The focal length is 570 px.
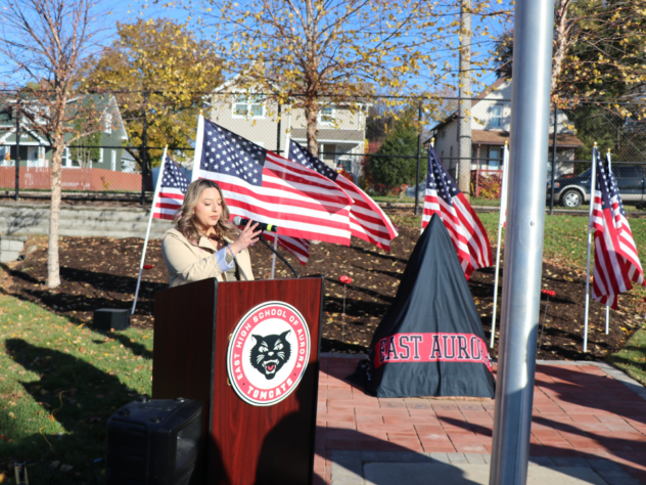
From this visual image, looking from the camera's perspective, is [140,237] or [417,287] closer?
[417,287]

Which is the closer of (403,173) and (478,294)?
(478,294)

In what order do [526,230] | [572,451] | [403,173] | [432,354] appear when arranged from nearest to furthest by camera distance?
[526,230], [572,451], [432,354], [403,173]

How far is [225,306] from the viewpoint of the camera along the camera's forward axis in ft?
8.74

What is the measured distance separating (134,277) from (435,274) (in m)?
6.56

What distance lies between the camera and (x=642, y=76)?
11.7 meters

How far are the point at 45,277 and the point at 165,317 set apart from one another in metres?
8.48

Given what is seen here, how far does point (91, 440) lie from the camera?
13.1ft

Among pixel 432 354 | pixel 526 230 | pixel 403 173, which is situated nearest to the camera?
pixel 526 230

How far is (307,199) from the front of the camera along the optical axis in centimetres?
581

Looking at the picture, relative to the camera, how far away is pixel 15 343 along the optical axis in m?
6.42

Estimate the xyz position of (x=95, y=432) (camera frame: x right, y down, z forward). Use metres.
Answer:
(-1.65, 1.38, 4.12)

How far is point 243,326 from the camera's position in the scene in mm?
2736

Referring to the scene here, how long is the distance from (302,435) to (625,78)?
38.0 feet

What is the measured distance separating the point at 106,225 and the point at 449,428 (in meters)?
9.95

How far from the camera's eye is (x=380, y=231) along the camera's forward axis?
247 inches

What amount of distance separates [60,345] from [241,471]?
14.7ft

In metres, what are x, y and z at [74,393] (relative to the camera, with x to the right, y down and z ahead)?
(-2.17, 1.32, 4.95)

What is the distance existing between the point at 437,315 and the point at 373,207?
1.43 metres

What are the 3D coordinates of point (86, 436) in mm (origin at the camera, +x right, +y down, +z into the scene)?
(-1690, 1383, 4053)

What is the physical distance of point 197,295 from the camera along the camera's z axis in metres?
2.76

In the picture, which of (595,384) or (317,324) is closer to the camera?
(317,324)

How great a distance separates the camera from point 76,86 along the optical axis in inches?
379
